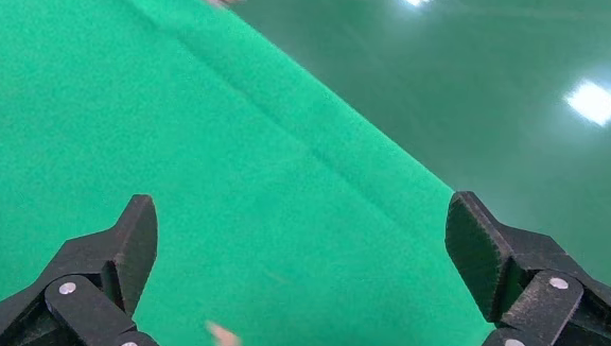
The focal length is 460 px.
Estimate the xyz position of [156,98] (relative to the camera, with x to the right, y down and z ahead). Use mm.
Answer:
(-169, -85, 515)

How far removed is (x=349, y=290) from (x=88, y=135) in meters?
0.32

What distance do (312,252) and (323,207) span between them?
0.155 feet

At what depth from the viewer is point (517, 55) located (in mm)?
573

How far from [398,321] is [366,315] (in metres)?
0.03

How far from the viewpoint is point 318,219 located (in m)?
0.47

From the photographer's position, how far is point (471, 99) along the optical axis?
541 millimetres

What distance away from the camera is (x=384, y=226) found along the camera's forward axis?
465 mm

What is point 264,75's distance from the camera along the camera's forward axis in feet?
1.75

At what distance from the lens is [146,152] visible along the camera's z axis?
1.602 feet

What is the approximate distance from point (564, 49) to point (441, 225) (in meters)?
0.30

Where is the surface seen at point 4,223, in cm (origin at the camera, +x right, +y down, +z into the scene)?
(-30.9, 5.2, 45.1)

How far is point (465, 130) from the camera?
52.3cm

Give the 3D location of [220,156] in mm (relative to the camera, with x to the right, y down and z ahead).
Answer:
(-92, -17, 489)

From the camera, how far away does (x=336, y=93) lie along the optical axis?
528 mm

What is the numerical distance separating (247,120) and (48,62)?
10.03 inches

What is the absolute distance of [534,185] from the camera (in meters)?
0.50

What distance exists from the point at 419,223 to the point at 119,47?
15.66 inches
